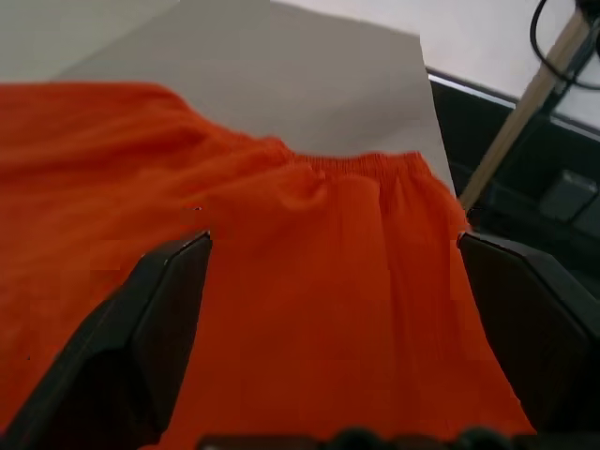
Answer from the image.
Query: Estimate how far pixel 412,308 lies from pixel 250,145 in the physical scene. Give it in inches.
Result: About 6.5 inches apart.
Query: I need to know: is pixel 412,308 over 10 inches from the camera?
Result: no
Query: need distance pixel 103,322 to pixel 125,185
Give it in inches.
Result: That's roughly 7.7 inches.
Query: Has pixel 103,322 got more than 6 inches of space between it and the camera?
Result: no
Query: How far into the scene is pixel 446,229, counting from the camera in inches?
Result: 8.3 inches or so.
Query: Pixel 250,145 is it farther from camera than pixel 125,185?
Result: yes
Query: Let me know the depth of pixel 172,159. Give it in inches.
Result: Approximately 10.1 inches.
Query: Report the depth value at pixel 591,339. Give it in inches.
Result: Looks like 2.3 inches.
